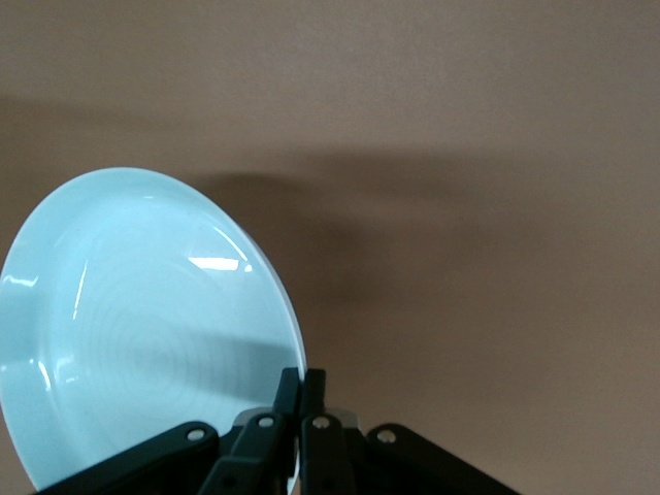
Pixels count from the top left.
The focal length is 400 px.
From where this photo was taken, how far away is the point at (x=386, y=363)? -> About 33.7 cm.
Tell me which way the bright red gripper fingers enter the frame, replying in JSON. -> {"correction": "The gripper fingers are black, not bright red.", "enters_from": "bottom of the frame"}
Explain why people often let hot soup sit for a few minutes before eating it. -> Letting it sit cools it down so it doesn't burn the mouth.
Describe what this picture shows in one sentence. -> A black gripper is closed at the edge of a shiny, pale blue-white plate in front of a plain brownish surface.
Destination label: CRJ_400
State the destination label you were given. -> CRJ_400
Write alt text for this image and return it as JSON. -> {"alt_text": "A glossy, light-coloured round plate at the tips of a black robotic gripper, with soft shadows on a plain tan background."}
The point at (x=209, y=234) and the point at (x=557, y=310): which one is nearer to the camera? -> The point at (x=209, y=234), I think.
